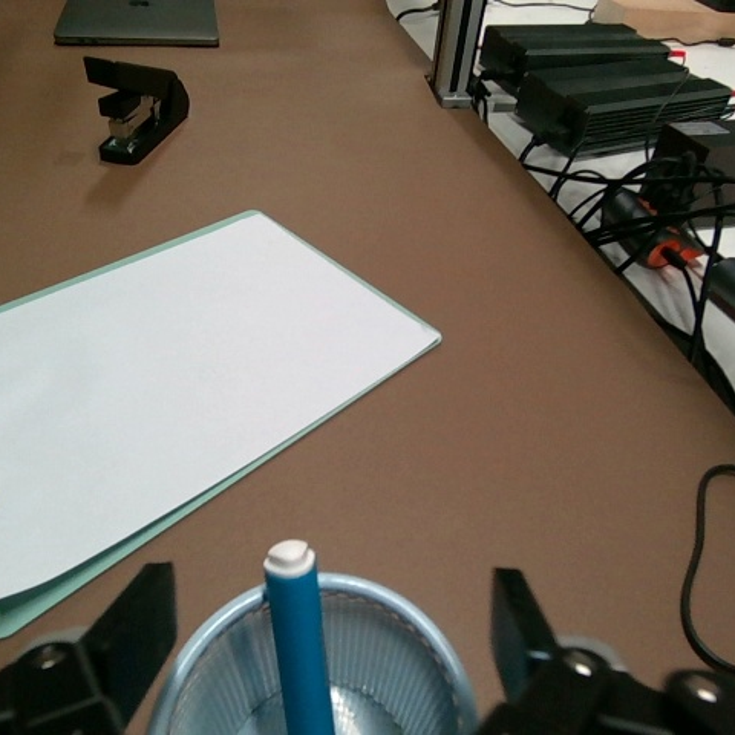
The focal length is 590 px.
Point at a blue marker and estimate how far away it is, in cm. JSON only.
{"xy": [297, 640], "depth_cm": 16.7}
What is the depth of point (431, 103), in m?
0.744
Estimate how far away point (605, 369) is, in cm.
41.7
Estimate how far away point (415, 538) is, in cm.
30.9
